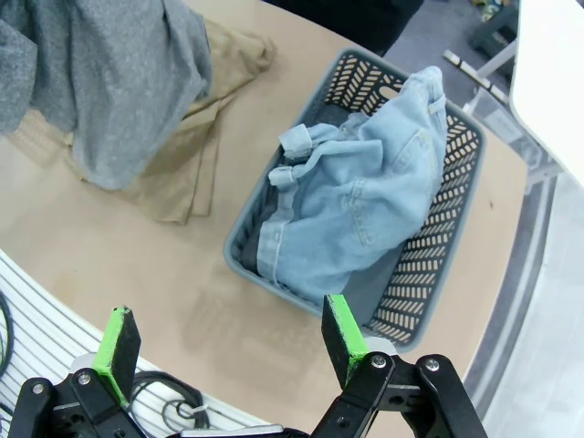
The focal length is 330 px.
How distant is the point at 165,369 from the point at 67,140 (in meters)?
0.362

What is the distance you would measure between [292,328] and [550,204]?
1.980 m

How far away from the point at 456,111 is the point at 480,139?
0.048m

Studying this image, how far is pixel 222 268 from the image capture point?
42.3cm

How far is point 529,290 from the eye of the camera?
1.445 meters

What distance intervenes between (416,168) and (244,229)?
0.185m

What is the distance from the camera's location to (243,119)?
0.459 meters

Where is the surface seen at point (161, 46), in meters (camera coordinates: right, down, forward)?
(-0.110, -0.151, 0.235)

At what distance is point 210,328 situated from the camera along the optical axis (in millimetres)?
409

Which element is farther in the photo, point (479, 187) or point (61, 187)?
point (479, 187)

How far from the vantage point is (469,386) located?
4.483ft

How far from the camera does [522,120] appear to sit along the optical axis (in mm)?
569

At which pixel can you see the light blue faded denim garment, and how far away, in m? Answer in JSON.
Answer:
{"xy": [365, 202], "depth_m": 0.330}

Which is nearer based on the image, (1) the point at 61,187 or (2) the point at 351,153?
(2) the point at 351,153

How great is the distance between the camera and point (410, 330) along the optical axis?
13.10 inches

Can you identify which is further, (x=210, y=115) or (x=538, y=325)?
(x=538, y=325)

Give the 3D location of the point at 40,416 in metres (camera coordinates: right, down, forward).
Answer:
(-0.072, 0.054, 0.063)

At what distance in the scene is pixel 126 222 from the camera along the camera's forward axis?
1.355ft
